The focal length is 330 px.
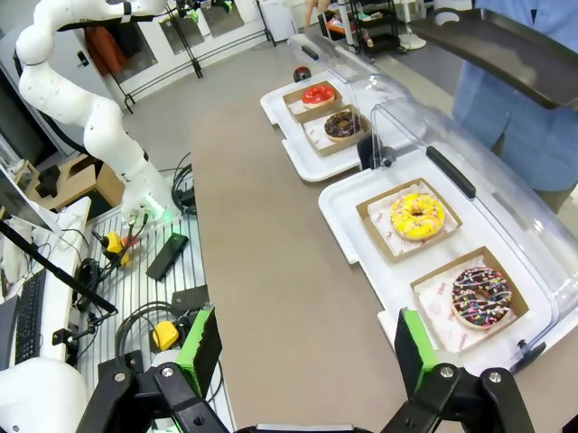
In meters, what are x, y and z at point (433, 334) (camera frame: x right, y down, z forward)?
(0.206, 0.157, 0.421)

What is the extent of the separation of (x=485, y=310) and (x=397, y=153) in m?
0.346

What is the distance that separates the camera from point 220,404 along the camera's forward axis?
58.3cm

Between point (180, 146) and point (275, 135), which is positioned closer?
point (275, 135)

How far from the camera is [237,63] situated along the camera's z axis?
3.554 m

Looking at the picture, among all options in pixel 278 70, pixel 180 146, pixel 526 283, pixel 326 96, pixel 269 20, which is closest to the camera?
pixel 526 283

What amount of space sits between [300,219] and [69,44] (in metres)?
3.935

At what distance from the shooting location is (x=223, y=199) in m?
0.742

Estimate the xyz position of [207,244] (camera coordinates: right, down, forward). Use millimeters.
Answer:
(-172, 43, 668)

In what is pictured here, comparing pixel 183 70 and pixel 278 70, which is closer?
pixel 278 70

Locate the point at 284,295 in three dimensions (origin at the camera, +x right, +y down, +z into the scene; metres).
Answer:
(-0.009, 0.120, 0.544)

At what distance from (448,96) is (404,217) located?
2148 mm

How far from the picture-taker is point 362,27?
2.637 m

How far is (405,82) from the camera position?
94.22 inches

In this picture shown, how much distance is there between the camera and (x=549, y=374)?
0.325m

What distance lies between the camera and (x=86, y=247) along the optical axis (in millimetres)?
1020

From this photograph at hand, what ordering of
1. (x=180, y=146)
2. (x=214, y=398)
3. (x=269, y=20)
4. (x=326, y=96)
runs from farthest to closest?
(x=269, y=20)
(x=180, y=146)
(x=326, y=96)
(x=214, y=398)

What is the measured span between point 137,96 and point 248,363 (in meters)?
4.342

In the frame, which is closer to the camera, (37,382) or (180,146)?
(37,382)

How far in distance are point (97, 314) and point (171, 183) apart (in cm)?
49.7

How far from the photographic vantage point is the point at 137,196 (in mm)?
936

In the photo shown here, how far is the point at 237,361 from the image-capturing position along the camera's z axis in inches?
19.29

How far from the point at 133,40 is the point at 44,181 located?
217.3cm
